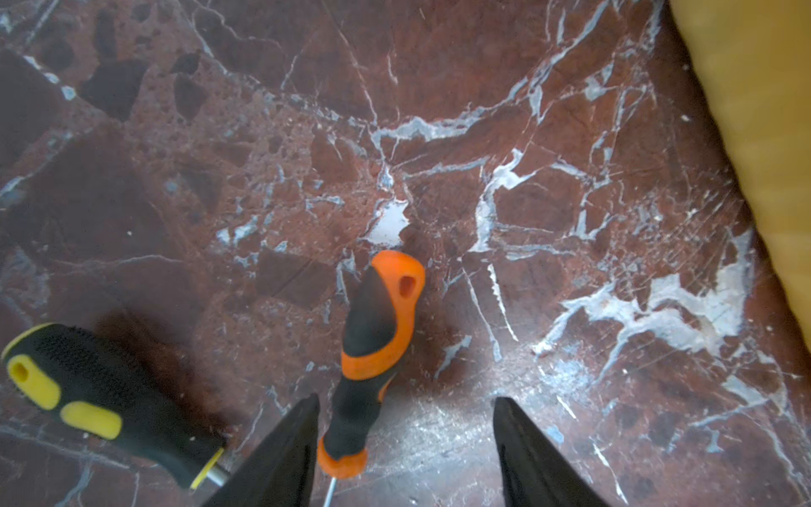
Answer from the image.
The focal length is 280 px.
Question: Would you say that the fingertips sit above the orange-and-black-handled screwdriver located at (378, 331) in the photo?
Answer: No.

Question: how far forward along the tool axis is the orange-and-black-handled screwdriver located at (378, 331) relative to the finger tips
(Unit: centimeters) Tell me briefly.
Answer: 1.2 centimetres or so.

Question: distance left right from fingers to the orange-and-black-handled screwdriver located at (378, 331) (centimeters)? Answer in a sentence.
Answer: It's 0.8 centimetres to the left.

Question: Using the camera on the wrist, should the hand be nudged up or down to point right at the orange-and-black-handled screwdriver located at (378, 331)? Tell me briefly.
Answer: Up, in the camera frame.

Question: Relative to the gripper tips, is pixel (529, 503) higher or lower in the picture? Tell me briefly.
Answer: In the picture, pixel (529, 503) appears lower than the gripper tips.

